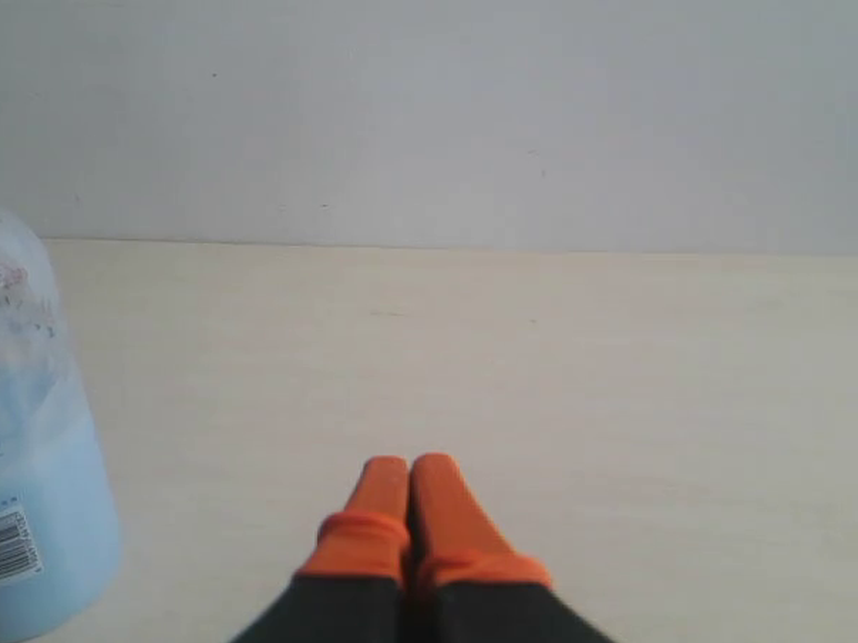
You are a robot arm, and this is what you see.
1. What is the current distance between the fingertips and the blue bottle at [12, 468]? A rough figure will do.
I'd put it at 22 cm.
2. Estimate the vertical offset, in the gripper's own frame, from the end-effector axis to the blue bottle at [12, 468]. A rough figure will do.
Move the gripper 8 cm down.
